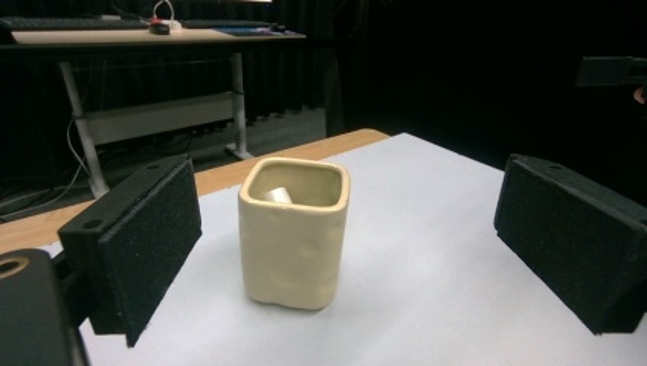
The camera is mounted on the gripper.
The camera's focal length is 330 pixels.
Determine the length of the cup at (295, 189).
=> 12.6 centimeters
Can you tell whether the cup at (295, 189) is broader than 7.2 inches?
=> no
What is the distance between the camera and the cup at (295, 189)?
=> 31.2 centimeters
